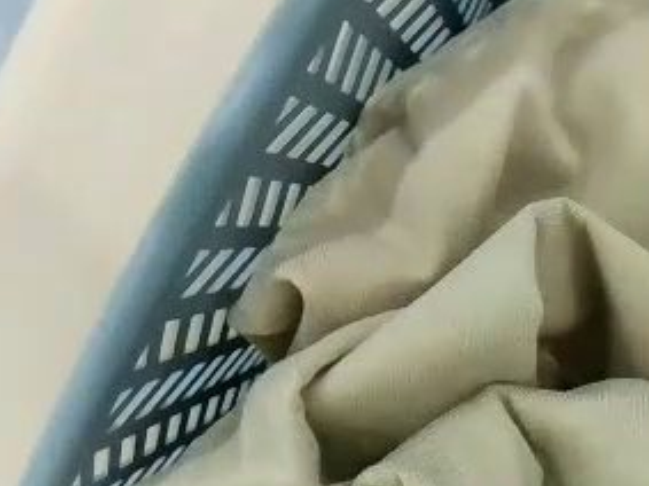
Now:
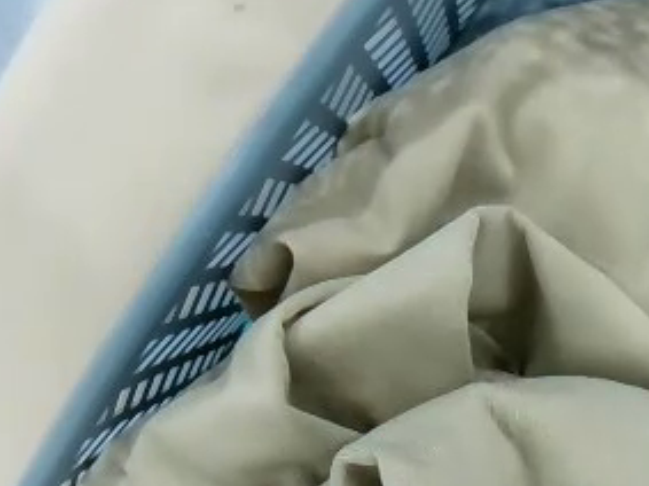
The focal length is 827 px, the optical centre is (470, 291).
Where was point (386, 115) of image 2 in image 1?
[406, 94]
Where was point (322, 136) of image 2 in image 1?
[325, 119]
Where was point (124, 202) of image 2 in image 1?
[134, 219]
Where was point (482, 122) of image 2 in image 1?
[531, 92]
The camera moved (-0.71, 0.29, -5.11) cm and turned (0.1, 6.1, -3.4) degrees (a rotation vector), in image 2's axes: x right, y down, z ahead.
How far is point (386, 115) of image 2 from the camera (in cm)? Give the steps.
Match in image 1: (406, 94)
Lens distortion: small
Without the rotation = (406, 94) rotated by (-0.1, -6.1, 3.4) degrees = (328, 87)
Shift in x = 328 − 386 = -58 px
Pixels from centre = 328 − 470 = -142 px
Depth = (focal length × move right − pixels from centre × move ahead) ÷ shift = (827 × (-0.71) − (-142) × (-5.11)) ÷ (-58) = (-587.17 − 725.62) ÷ (-58) = -1312.79 ÷ (-58) = 22.6 cm
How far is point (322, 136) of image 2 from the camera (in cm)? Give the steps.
Match in image 1: (325, 119)
Lens distortion: small
Without the rotation = (325, 119) rotated by (-0.1, -6.1, 3.4) degrees = (243, 105)
Shift in x = 243 − 322 = -79 px
Pixels from centre = 243 − 470 = -227 px
Depth = (focal length × move right − pixels from centre × move ahead) ÷ shift = (827 × (-0.71) − (-227) × (-5.11)) ÷ (-79) = (-587.17 − 1159.97) ÷ (-79) = -1747.14 ÷ (-79) = 22.1 cm
